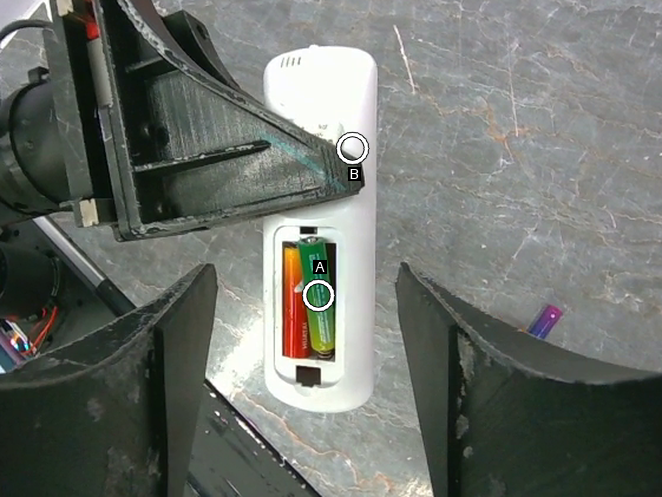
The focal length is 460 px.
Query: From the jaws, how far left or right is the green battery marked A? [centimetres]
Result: 0.5 centimeters right
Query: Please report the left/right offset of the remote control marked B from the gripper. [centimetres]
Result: 1.8 centimeters right
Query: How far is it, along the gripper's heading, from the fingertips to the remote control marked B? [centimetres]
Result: 4.7 centimeters
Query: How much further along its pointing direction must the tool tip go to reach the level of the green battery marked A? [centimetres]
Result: 0.6 centimeters
